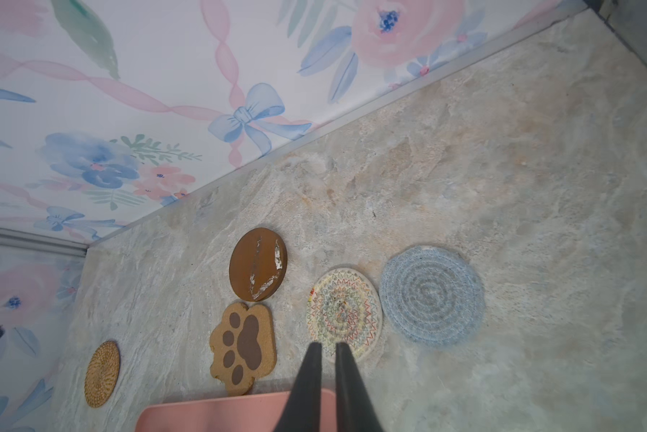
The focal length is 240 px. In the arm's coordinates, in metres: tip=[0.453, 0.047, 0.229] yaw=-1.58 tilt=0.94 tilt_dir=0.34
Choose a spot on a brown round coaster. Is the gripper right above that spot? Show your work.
Brown round coaster: pixel (258, 256)
Where the gripper would land: (411, 337)
Error right in the image ≈ -0.229 m
Error up in the image ≈ 0.106 m
Image right, in the arm's axes = (cos(yaw), sin(yaw)) = (cos(-1.58), sin(-1.58)) = (-0.009, -1.000)
Image up, in the arm's axes = (-sin(yaw), cos(yaw)) = (1.000, -0.009)
Move = error right × image right + error up × image up = -0.229 × (-0.009, -1.000) + 0.106 × (1.000, -0.009) = (0.108, 0.228) m
Target = tip + move = (0.453, 0.047) + (0.108, 0.228) = (0.561, 0.275) m
Distance to move = √(0.108² + 0.228²) = 0.252 m
Lined up (within 0.02 m)? 0.252 ≥ 0.02, so no
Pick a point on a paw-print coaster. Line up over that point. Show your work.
Paw-print coaster: pixel (242, 339)
Where the gripper would land: (411, 337)
Error right in the image ≈ -0.250 m
Error up in the image ≈ -0.009 m
Image right, in the arm's axes = (cos(yaw), sin(yaw)) = (cos(-1.58), sin(-1.58)) = (-0.009, -1.000)
Image up, in the arm's axes = (-sin(yaw), cos(yaw)) = (1.000, -0.009)
Move = error right × image right + error up × image up = -0.250 × (-0.009, -1.000) + (-0.009) × (1.000, -0.009) = (-0.007, 0.250) m
Target = tip + move = (0.453, 0.047) + (-0.007, 0.250) = (0.446, 0.297) m
Distance to move = √((-0.007)² + 0.250²) = 0.250 m
Already lined up (within 0.02 m)? 0.250 ≥ 0.02, so no
